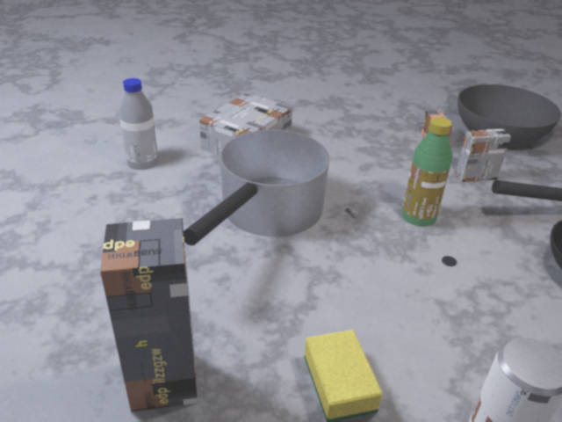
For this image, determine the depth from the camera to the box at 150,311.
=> It's roughly 49.7 centimeters from the lens.
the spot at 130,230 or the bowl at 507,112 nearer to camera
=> Pretty sure it's the spot at 130,230.
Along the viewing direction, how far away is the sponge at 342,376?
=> 58.5 centimeters from the camera.
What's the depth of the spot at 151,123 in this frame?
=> The camera is 93.1 centimeters from the spot at 151,123.
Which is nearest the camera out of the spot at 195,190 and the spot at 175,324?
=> The spot at 175,324, by the look of it.
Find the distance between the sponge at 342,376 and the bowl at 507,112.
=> They're about 81.1 centimeters apart.
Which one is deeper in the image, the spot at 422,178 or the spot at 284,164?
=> the spot at 284,164
